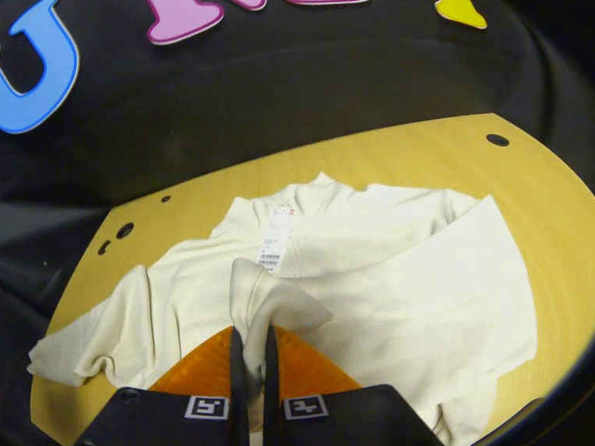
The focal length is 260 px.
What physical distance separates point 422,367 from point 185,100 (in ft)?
1.672

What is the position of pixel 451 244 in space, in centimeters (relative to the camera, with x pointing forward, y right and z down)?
(24.3, 17.5, 2.6)

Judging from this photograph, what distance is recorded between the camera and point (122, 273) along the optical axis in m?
0.373

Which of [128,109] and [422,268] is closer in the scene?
[422,268]

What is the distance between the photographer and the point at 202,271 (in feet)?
1.075

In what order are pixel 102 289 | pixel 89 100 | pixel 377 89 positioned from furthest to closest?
pixel 377 89 → pixel 102 289 → pixel 89 100

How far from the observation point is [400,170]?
0.401 metres

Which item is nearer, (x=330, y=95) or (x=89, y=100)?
(x=89, y=100)

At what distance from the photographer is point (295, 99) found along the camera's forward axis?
410 mm

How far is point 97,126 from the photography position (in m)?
0.324

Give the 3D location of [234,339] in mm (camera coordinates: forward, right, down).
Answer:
(120, -31, 71)

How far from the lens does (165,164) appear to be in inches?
18.53

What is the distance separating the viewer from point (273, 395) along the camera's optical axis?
7.0 centimetres

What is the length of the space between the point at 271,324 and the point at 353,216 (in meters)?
0.230

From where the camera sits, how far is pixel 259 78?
35.4cm

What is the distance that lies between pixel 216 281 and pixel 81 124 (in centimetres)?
41.1

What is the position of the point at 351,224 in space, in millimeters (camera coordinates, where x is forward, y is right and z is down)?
(326, 72, 2)

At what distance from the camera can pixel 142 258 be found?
0.390 metres

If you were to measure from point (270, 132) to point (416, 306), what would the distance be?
42.5 cm

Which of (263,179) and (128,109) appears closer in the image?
(128,109)

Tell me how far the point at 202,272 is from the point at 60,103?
414 millimetres

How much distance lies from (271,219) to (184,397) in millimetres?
317

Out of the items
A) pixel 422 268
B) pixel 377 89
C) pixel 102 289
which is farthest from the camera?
pixel 377 89
